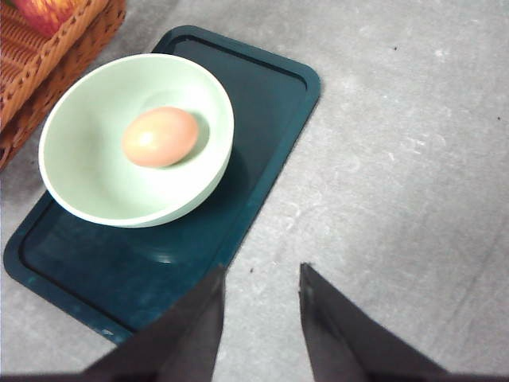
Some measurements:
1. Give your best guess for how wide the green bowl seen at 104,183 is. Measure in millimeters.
134mm.
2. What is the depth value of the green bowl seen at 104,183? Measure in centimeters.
28.1cm.
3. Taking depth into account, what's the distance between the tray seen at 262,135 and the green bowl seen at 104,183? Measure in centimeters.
13.2cm.
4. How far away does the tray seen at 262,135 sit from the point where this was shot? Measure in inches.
12.0in.
